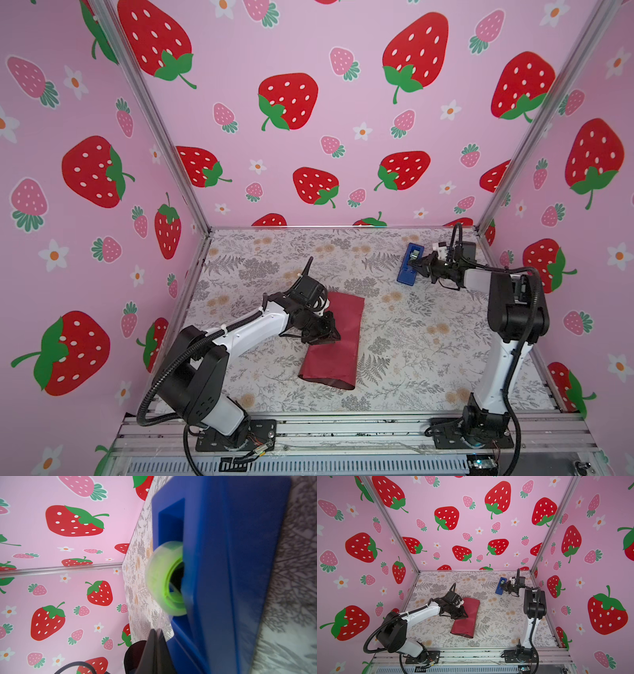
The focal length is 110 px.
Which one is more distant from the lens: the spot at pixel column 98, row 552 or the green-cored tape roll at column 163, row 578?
spot at pixel column 98, row 552

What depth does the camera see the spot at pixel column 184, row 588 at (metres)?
0.06

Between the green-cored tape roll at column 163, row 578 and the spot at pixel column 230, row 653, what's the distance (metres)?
0.07

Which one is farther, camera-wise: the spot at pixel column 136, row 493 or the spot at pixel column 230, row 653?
spot at pixel column 136, row 493

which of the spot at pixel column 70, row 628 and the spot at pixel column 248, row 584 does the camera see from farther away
spot at pixel column 70, row 628

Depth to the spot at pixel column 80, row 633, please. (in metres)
0.74

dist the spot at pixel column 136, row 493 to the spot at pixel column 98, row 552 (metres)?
0.45

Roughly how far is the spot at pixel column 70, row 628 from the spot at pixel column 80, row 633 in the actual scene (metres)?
0.07

